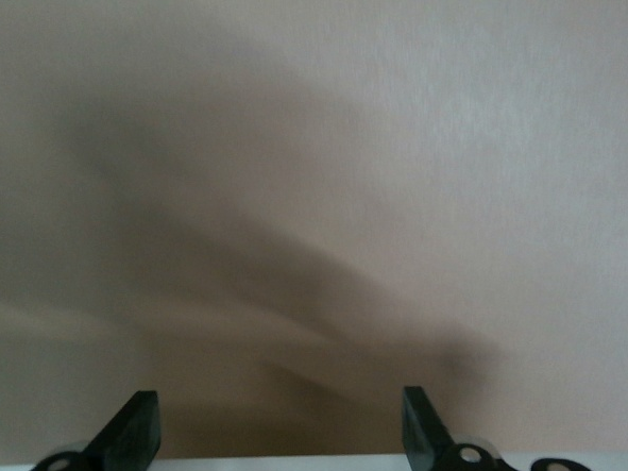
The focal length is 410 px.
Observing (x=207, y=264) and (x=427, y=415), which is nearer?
(x=427, y=415)

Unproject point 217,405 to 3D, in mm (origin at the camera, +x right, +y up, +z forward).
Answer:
(-53, -92, 220)

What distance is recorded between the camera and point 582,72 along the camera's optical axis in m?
0.163

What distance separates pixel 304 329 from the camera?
0.667ft

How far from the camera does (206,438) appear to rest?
22.9 centimetres

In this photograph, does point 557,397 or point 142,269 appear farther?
point 557,397

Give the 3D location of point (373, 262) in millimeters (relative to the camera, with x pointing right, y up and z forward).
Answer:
(27, -12, 191)

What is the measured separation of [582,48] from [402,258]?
0.355 feet

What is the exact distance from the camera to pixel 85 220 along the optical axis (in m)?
0.186

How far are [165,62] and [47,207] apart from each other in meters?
0.086

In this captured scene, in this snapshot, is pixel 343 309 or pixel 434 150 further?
pixel 343 309

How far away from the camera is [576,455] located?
0.493 ft

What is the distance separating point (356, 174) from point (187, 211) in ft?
0.251

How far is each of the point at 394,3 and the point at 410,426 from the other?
0.151 m

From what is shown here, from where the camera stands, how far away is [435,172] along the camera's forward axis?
0.579 ft

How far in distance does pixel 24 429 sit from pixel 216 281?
0.151 m

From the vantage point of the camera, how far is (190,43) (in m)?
0.161

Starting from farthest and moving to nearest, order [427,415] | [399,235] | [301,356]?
[301,356]
[399,235]
[427,415]

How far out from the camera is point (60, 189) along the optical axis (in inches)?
7.12

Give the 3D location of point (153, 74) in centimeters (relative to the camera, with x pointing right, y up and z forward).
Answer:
(-6.5, 6.4, 16.5)

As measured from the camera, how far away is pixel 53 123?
6.74 inches

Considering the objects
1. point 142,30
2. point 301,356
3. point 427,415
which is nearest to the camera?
point 427,415

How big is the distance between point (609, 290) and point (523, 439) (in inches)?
3.75
